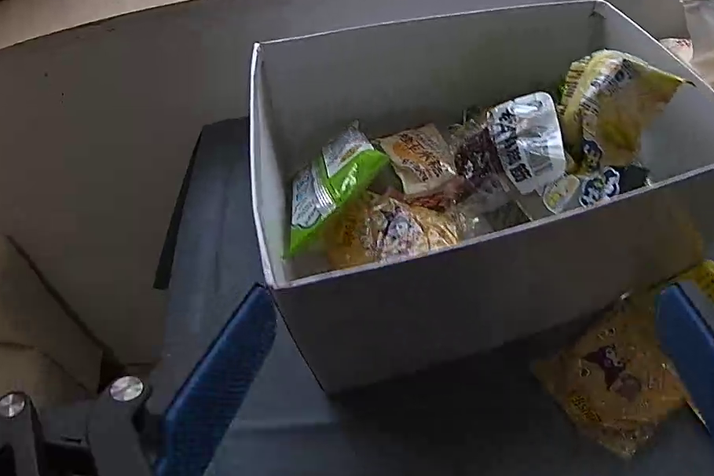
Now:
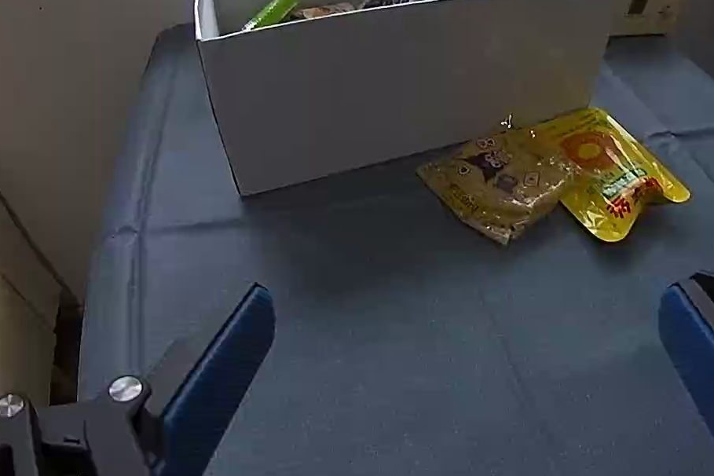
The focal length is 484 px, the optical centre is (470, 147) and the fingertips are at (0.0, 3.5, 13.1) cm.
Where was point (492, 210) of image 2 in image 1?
[615, 422]
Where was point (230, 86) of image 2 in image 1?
[312, 320]
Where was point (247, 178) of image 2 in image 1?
[330, 378]
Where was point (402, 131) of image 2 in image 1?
[514, 327]
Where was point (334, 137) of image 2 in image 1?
[436, 344]
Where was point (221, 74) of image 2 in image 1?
[303, 315]
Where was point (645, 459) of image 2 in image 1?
out of view
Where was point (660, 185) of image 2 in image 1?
out of view
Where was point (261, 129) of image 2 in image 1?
[352, 349]
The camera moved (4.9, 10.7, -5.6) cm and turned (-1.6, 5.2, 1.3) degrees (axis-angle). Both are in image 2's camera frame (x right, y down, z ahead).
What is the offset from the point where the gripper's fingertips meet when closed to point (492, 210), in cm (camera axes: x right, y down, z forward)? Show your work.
Same point in image 1: (615, 422)
Lens distortion: too large to triangulate
Depth by eye ≈ 29.7 cm
Right of the camera = (x − centre x) × depth / focal length = (492 − 470) × 29.7 / 484 = 1.3 cm
Down from the camera = (y − centre y) × depth / focal length = (210 − 147) × 29.7 / 484 = 3.9 cm
From the fingertips = (right, down, depth) − fingertips = (1.3, 3.9, 29.7) − (0.0, 3.5, 13.1) = (1.3, 0.4, 16.6) cm
Would closing now pinch that exact spot? no
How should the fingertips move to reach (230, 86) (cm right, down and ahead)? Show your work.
Same point in image 1: (312, 320)
Lens distortion: too large to triangulate
Depth by eye ≈ 24.5 cm
Right of the camera ≈ -13.4 cm
Down from the camera ≈ -3.4 cm
From the fingertips = (right, down, depth) − fingertips = (-13.4, -3.4, 24.5) − (0.0, 3.5, 13.1) = (-13.4, -6.9, 11.4) cm
Would closing now pinch that exact spot? no
